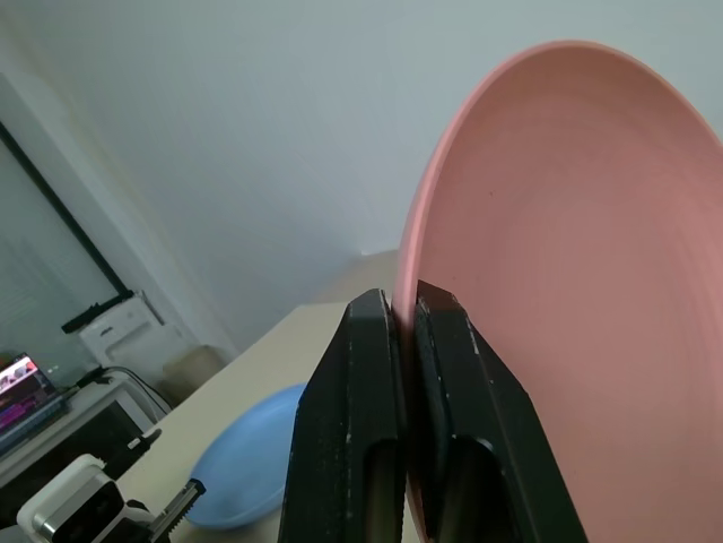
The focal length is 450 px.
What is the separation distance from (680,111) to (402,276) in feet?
0.481

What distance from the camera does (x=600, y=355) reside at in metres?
0.147

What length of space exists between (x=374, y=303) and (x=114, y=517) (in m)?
0.299

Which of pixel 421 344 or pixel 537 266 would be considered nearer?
pixel 421 344

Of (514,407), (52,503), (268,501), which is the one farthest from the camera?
(268,501)

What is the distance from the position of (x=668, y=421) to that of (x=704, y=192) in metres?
0.090

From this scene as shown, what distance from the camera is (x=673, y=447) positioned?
0.147 meters

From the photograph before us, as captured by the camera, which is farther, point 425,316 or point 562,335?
point 562,335

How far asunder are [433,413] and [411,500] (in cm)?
2.0

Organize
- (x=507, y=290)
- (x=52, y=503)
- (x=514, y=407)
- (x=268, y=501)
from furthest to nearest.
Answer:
1. (x=268, y=501)
2. (x=52, y=503)
3. (x=507, y=290)
4. (x=514, y=407)

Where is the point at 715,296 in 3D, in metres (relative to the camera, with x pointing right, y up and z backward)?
(0.142, -0.010, -0.174)

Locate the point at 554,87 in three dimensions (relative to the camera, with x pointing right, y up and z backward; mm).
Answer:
(62, 57, -137)

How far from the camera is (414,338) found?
0.261 ft

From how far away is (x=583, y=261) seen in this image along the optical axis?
0.507ft

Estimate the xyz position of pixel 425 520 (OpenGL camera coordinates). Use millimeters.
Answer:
(11, -40, -71)

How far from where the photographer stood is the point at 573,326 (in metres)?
0.144

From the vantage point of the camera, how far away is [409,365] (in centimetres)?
7.9

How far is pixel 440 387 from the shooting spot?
0.065 m

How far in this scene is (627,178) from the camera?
16.8 centimetres

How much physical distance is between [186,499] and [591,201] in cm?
31.3

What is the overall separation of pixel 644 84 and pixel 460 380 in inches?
5.72

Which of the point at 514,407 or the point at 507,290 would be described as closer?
the point at 514,407

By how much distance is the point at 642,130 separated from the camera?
164mm
